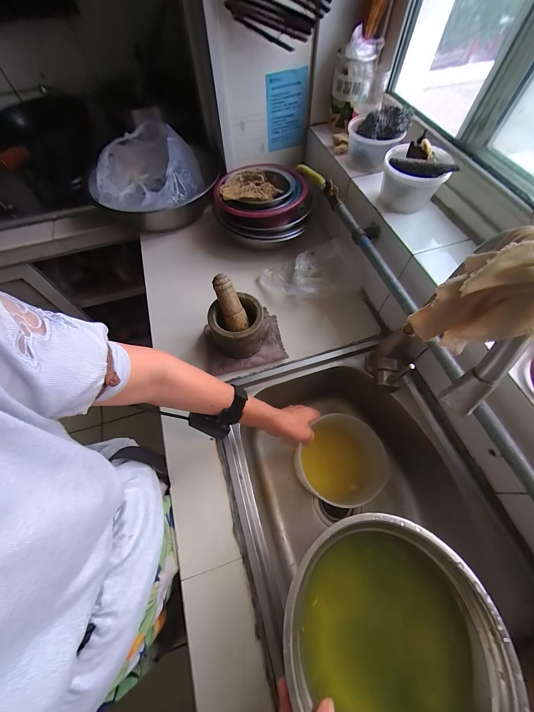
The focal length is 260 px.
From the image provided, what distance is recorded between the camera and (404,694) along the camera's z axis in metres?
0.273

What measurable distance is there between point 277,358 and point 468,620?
1.423 feet

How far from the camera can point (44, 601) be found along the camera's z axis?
184 millimetres

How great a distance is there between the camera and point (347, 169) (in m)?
0.616

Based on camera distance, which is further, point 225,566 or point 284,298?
point 284,298

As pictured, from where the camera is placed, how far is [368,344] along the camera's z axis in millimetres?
574

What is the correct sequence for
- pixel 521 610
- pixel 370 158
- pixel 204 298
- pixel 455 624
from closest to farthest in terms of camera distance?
pixel 455 624 < pixel 521 610 < pixel 370 158 < pixel 204 298

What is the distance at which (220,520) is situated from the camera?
0.433 metres

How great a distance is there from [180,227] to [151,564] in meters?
0.798

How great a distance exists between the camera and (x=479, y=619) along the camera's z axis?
28.5 centimetres

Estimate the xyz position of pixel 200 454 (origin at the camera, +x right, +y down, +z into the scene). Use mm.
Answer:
(-124, 182, 479)

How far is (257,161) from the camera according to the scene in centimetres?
76.3

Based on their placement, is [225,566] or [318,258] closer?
[225,566]

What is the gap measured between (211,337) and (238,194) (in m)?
0.354

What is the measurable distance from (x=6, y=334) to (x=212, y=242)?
698 millimetres

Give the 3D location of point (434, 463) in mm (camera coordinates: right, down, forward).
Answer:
(354, 226, 545)

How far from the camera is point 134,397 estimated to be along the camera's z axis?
31.9 centimetres

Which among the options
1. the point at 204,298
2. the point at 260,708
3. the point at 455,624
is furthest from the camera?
the point at 204,298

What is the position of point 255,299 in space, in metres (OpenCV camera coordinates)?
(-0.023, -0.109, 0.502)

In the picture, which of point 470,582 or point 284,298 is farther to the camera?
point 284,298

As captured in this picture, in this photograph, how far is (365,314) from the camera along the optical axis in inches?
25.85

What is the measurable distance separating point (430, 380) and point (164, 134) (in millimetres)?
904

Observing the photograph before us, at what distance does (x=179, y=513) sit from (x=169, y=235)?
0.718 m
